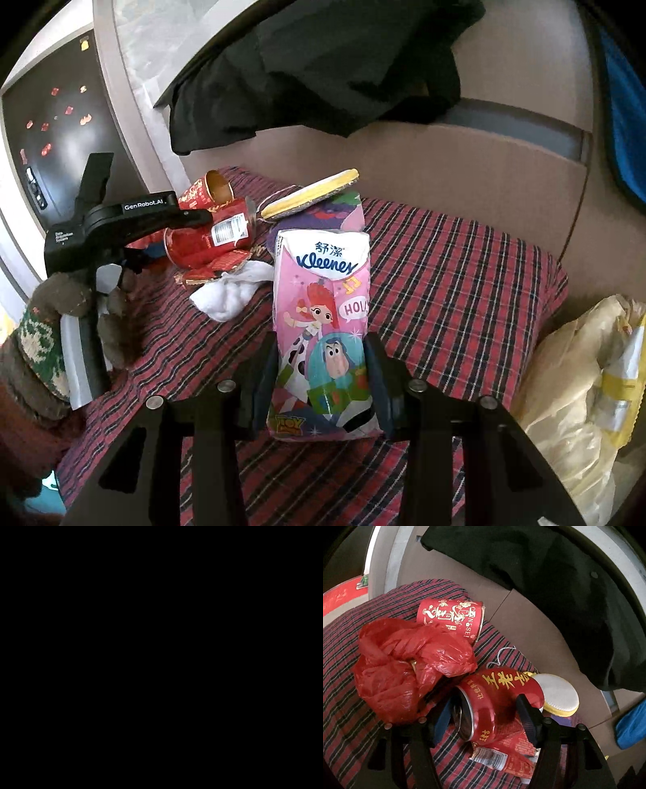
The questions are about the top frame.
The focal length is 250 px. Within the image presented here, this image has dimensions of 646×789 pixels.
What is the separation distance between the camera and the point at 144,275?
0.918ft

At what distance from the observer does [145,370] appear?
165 millimetres

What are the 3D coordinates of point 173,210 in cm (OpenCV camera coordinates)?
(-12.1, -5.2, 17.4)

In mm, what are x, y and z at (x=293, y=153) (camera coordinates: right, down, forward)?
(-38, -170, 322)

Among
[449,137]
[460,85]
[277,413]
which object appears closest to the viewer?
[277,413]

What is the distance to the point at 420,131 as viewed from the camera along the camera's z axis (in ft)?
0.618

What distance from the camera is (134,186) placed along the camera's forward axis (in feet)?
5.143

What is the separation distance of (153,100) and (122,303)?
716mm

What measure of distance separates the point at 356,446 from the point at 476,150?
23.4 centimetres

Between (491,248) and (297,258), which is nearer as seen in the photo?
(297,258)

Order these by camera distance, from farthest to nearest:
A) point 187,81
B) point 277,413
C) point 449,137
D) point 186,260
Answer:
1. point 187,81
2. point 186,260
3. point 449,137
4. point 277,413

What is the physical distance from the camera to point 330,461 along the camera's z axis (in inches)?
4.05

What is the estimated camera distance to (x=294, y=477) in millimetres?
99

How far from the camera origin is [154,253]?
233mm

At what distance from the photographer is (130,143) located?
57.1 centimetres

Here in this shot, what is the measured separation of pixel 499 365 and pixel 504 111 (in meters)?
0.187

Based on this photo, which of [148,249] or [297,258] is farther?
[148,249]

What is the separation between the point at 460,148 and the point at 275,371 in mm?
221

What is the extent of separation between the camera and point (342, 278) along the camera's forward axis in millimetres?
112

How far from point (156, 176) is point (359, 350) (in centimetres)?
84.2

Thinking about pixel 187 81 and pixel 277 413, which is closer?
pixel 277 413

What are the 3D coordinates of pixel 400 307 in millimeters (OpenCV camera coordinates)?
(55, 23, 165)
